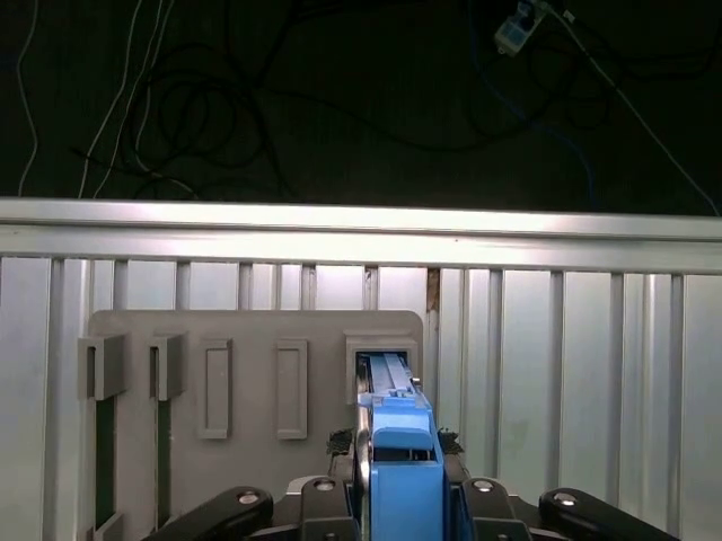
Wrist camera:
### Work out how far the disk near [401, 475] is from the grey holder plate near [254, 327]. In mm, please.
171 millimetres

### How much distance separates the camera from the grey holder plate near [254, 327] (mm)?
273 millimetres

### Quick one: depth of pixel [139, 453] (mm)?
270 millimetres

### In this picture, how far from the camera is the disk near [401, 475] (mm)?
121 millimetres

